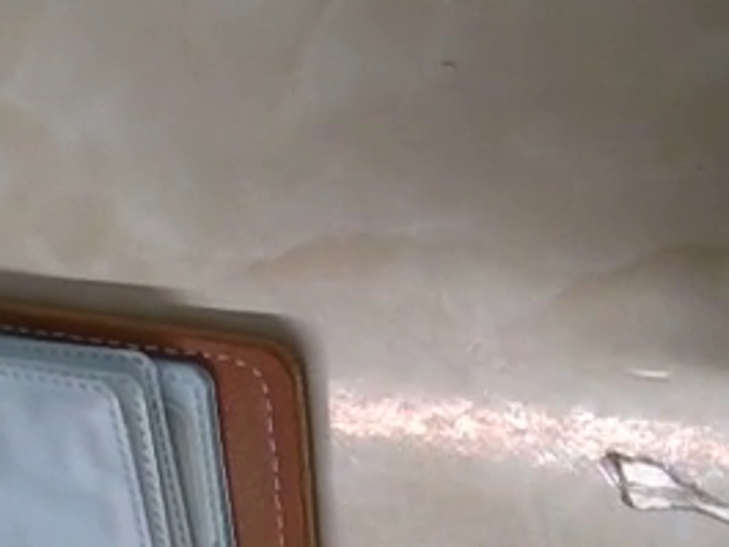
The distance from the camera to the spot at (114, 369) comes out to 0.140 m.
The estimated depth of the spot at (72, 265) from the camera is 0.148 m.
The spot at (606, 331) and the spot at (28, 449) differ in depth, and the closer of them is the spot at (606, 331).
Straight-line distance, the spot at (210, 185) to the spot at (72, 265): 0.026 m.
